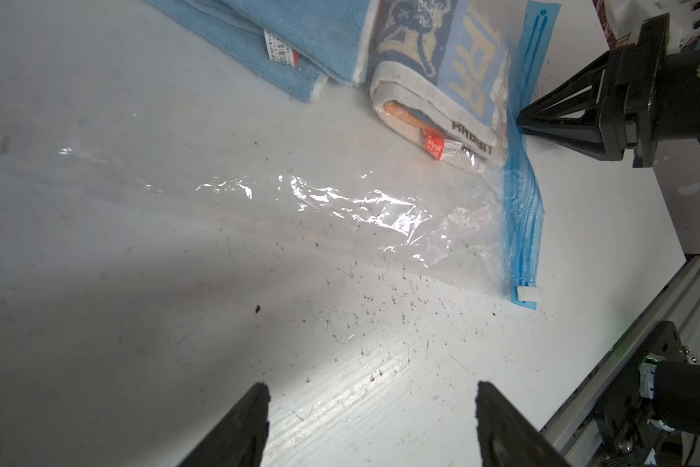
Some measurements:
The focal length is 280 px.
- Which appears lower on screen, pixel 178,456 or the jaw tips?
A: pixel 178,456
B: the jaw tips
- A
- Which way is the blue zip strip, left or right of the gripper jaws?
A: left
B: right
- B
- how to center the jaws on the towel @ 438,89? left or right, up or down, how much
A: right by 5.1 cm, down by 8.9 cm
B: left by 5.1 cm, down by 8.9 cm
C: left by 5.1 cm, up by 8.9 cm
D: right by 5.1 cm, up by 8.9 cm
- D
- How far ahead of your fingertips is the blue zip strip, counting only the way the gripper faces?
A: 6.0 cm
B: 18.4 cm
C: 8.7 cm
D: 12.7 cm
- B
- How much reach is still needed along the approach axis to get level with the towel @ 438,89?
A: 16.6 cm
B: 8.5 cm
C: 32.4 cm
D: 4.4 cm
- A
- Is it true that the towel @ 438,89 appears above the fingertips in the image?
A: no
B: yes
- B
